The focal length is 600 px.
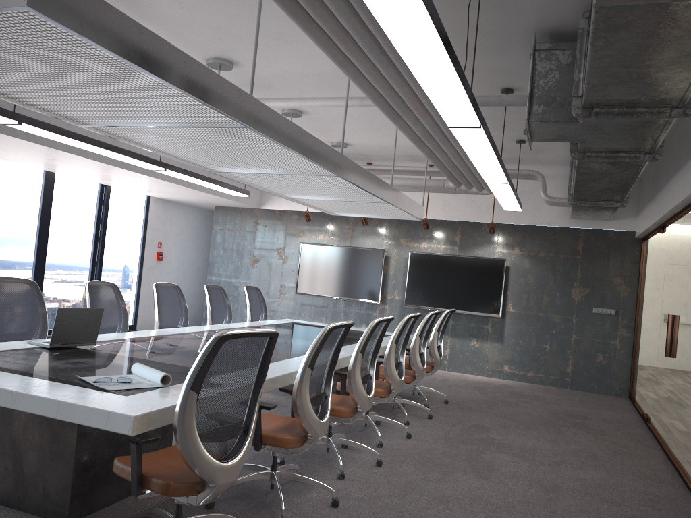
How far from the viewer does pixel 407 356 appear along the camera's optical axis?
33.7 ft

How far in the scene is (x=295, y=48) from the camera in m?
5.18

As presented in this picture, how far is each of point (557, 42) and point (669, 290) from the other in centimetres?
360

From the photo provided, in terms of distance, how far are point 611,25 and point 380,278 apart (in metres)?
7.82

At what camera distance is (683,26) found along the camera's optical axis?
2641mm

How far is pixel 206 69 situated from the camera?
3.23m

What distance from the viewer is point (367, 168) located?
9.33 metres

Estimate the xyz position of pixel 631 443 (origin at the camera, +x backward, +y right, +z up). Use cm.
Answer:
(-616, 294, -190)

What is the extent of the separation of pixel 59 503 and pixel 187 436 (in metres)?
1.12

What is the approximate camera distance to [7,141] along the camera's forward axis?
21.7 ft

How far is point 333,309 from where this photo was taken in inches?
424

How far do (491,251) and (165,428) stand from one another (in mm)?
7133

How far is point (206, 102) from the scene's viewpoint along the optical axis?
3258 millimetres

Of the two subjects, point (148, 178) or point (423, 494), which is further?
point (148, 178)

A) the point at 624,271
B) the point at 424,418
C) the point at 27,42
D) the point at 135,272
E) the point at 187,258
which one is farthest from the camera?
the point at 187,258

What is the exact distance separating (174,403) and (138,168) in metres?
5.97

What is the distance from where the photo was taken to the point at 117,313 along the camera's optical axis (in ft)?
18.2

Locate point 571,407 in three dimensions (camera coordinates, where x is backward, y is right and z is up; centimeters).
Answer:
(-782, 295, -195)

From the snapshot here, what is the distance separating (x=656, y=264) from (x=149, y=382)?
265 inches

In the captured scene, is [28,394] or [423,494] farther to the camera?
[423,494]

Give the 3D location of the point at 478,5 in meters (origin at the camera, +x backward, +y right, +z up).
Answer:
(-3.83, 0.85, 1.62)

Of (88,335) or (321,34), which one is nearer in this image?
(321,34)

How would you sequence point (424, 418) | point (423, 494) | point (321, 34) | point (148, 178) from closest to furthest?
1. point (321, 34)
2. point (423, 494)
3. point (424, 418)
4. point (148, 178)
